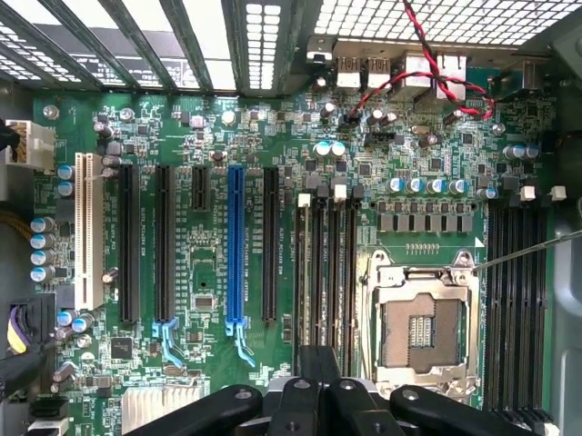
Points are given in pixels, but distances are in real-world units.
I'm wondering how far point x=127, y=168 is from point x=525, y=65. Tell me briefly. Straight line: 23 centimeters.
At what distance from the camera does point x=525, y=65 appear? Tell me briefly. Point x=525, y=65 sits about 20 centimeters away.
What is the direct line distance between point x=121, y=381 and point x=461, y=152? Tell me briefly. Looks like 25 centimeters.
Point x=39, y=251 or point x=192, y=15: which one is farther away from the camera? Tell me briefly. Point x=39, y=251, it's more distant.
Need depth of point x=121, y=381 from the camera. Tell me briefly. 21 centimeters.
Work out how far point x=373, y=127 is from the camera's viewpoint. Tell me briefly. The depth is 22 centimeters.
